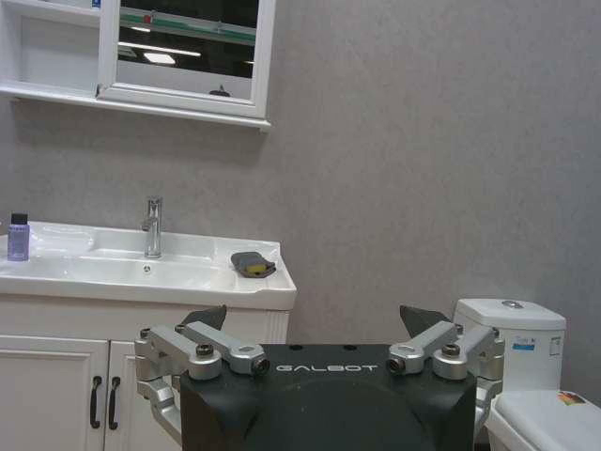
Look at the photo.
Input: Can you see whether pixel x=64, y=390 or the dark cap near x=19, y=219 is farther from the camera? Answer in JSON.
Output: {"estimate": "dark cap near x=19, y=219"}
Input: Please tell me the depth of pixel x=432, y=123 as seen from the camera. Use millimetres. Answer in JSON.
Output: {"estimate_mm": 1291}
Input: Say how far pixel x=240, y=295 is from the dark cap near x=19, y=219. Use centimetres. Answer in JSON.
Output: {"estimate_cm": 62.6}
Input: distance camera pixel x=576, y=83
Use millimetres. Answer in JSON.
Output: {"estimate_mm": 1324}
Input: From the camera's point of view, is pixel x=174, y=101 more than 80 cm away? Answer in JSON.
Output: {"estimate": true}
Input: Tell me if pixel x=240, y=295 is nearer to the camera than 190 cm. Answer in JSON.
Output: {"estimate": true}
